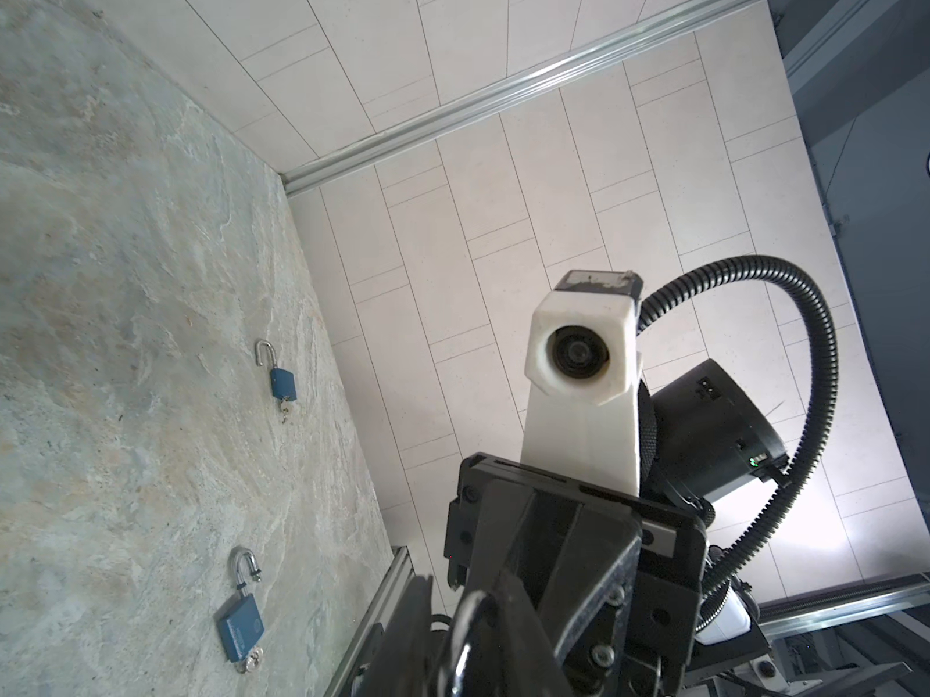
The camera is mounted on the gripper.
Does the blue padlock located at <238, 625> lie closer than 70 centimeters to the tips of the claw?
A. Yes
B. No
A
